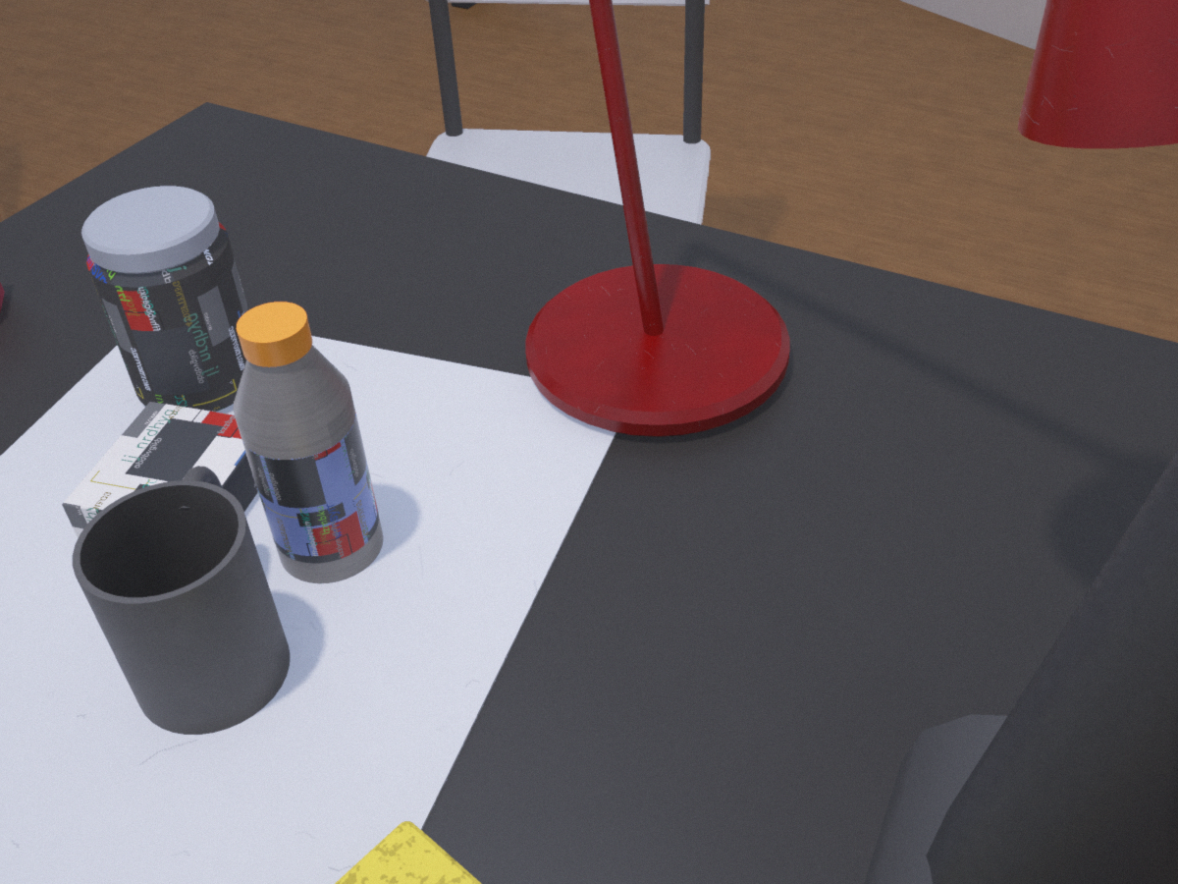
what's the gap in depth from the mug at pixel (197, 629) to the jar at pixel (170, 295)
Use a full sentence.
The extra depth of the jar at pixel (170, 295) over the mug at pixel (197, 629) is 14.5 centimetres.
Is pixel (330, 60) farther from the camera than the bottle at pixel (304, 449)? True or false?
True
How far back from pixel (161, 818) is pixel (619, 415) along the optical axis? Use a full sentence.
Relative to the camera, pixel (619, 415) is deeper than pixel (161, 818) by 15.7 centimetres.
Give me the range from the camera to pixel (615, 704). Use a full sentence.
The depth of pixel (615, 704) is 51.5 centimetres.
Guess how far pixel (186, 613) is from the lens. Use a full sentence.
In camera coordinates, pixel (186, 613) has a depth of 46.1 centimetres.
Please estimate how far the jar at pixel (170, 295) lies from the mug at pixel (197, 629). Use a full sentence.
Between the jar at pixel (170, 295) and the mug at pixel (197, 629), the distance is 22.0 centimetres.
